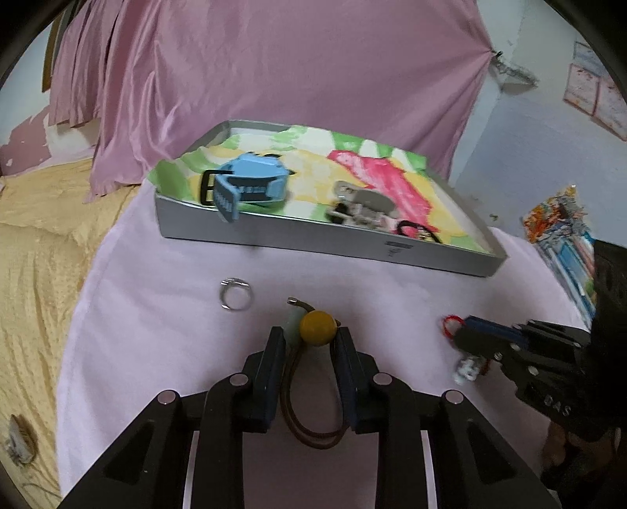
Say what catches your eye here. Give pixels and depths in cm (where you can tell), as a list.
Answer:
- glossy yellow bead [318,328]: 11.2 cm
- shiny metal ring [234,294]

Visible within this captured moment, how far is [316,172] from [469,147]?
129.6cm

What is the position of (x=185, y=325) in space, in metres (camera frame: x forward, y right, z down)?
(0.120, -0.070, 0.030)

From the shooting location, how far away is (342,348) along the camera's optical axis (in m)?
0.099

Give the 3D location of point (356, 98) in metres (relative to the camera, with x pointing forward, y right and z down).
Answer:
(0.746, 0.181, -0.675)

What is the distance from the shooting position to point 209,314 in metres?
0.129

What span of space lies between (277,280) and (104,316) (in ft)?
0.384

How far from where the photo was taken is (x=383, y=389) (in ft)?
0.234

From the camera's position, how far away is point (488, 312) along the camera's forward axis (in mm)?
192

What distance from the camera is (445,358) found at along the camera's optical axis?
0.146 m

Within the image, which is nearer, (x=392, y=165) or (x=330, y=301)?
(x=330, y=301)

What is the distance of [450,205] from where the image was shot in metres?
0.308

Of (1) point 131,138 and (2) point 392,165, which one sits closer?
(2) point 392,165

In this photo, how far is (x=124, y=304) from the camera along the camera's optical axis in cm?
11.5

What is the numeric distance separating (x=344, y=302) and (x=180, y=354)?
0.348 ft

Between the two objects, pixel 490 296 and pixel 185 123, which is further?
pixel 185 123

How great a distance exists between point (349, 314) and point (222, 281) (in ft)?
0.276

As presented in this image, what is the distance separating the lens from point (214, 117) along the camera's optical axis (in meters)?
0.661
